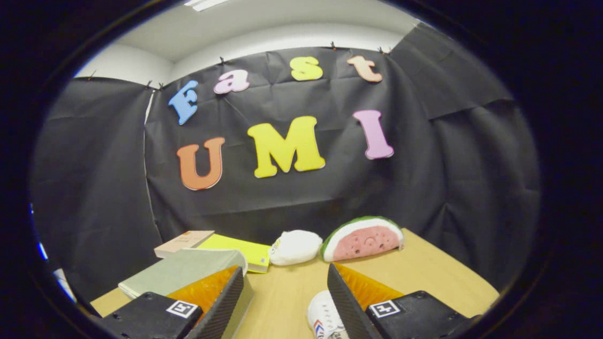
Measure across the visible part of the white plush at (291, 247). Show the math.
True size ≈ 17.4 cm
Endpoints: (268, 251), (322, 243)
Size in the image = √((322 - 268)² + (251 - 243)²) = 55 px
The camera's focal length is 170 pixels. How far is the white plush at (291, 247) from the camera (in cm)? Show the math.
Depth = focal length × true size / size in the image = 170 × 17.4 / 55 = 53.8 cm
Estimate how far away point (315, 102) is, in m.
0.724
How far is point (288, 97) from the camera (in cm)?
72.8
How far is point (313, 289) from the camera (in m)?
0.350
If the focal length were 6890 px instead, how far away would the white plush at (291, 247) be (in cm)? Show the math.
Depth = focal length × true size / size in the image = 6890 × 17.4 / 55 = 2179.7 cm
